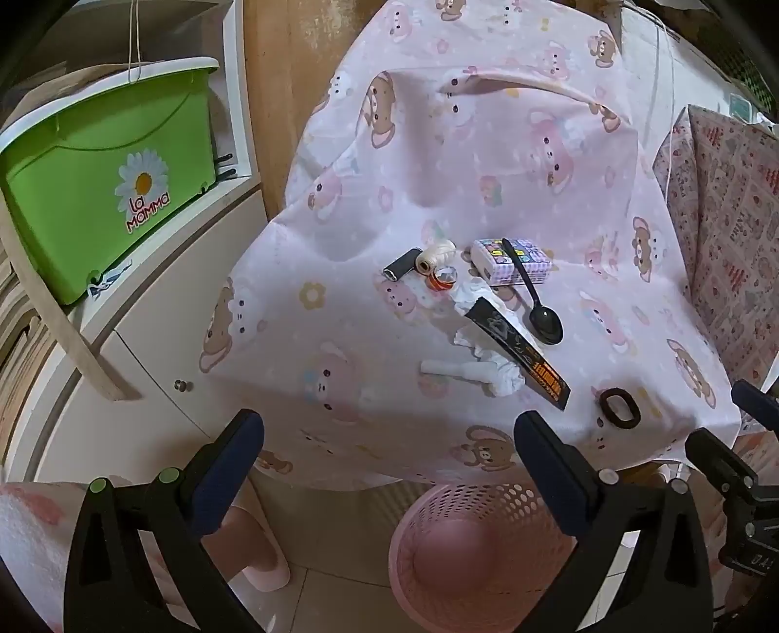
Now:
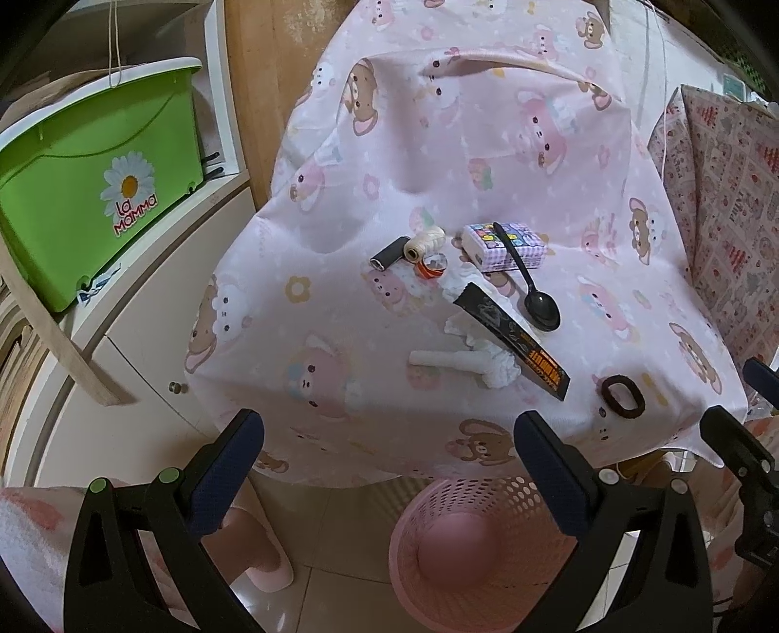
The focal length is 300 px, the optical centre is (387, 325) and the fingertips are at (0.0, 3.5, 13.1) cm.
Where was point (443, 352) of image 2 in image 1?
[452, 362]
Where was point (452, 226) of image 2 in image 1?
[461, 240]
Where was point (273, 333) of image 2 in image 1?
[288, 338]
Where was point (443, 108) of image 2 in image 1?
[458, 125]
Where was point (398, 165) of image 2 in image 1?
[412, 179]
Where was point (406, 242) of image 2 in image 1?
[418, 254]
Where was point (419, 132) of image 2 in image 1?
[434, 147]
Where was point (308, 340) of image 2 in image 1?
[322, 345]
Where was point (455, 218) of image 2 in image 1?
[465, 232]
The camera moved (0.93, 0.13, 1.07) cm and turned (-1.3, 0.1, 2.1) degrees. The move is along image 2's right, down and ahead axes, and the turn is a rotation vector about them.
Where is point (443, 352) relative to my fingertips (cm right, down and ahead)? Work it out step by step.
Same point in image 1: (452, 362)
Lens distortion: small
With the camera's turn undone = (452, 362) rotated by (1.3, -0.1, -2.1) degrees = (452, 353)
Parallax in x = 452 - 443 = 9 px, too small to triangulate
Depth ~ 20.4 cm
Right of the camera = (x - centre x) * depth / focal length = (443 - 387) * 20.4 / 300 = 3.8 cm
Down from the camera = (y - centre y) * depth / focal length = (352 - 325) * 20.4 / 300 = 1.8 cm
From the fingertips = (right, down, depth) - fingertips = (3.8, 1.8, 20.4) - (0.0, 3.5, 13.1) = (3.8, -1.7, 7.3) cm
Between the fingers? no
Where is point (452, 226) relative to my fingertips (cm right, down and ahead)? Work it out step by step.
Same point in image 1: (461, 240)
Lens distortion: small
With the camera's turn undone = (461, 240) rotated by (1.3, -0.1, -2.1) degrees = (458, 230)
Parallax in x = 458 - 452 = 6 px, too small to triangulate
Depth ~ 30.1 cm
Right of the camera ~ 6.8 cm
Down from the camera ~ -10.5 cm
From the fingertips = (right, down, depth) - fingertips = (6.8, -10.5, 30.1) - (0.0, 3.5, 13.1) = (6.8, -14.0, 17.0) cm
Between the fingers? no
